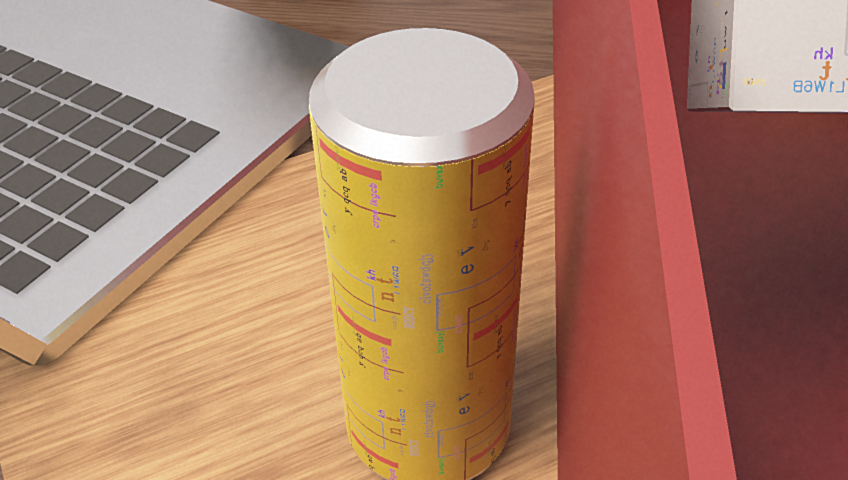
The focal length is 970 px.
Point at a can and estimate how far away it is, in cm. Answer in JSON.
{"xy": [424, 244], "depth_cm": 22.6}
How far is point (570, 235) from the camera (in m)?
0.30
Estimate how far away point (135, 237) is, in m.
0.37
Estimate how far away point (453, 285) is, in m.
0.24
